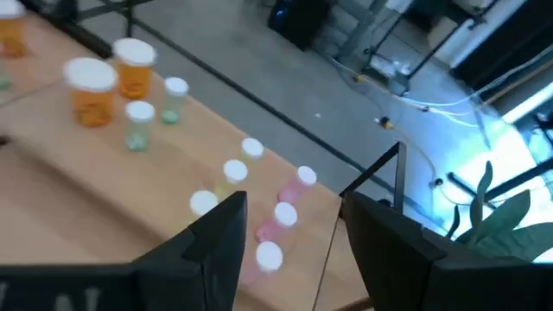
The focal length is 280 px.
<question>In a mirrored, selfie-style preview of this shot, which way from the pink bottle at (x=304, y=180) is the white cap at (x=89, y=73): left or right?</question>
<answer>right</answer>
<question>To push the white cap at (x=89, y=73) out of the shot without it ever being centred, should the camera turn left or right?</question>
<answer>right</answer>
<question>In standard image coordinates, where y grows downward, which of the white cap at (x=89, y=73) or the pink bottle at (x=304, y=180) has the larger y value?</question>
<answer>the pink bottle</answer>
